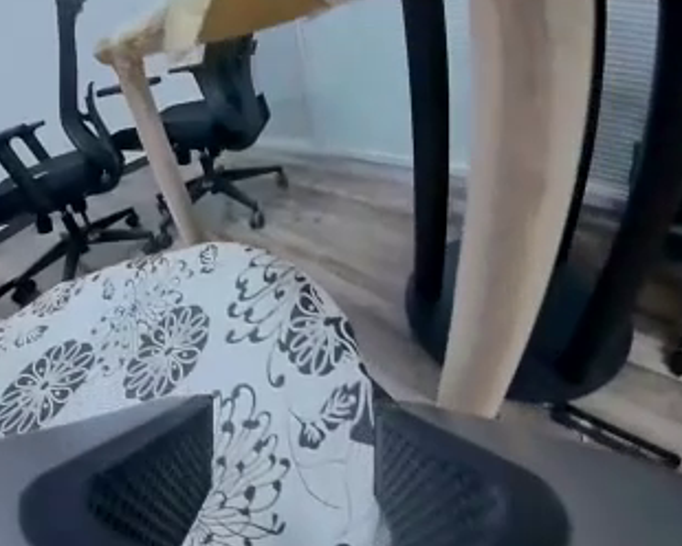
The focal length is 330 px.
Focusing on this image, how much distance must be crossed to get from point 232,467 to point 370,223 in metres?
1.054

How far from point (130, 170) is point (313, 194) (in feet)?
5.174

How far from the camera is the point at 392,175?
1454 mm

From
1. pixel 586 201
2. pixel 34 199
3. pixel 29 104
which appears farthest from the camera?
pixel 29 104

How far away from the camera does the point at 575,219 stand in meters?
0.798

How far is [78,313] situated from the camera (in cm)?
25.6

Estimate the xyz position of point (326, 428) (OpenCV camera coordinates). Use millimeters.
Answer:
(-6, 82, 169)

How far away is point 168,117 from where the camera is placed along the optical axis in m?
1.061

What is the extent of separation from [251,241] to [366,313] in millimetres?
550

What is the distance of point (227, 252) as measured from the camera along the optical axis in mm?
268

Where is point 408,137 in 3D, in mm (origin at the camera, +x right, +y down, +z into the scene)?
(308, -595, 1400)

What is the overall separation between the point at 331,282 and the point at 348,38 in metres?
1.108

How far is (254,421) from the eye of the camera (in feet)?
0.576

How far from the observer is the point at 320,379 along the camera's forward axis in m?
0.186

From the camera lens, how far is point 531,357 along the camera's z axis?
2.155 ft

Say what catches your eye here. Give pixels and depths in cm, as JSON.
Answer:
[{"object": "cushion", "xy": [144, 326], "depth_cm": 24.0}]

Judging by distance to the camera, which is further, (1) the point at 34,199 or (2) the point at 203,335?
(1) the point at 34,199

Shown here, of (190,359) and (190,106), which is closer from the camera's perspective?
(190,359)
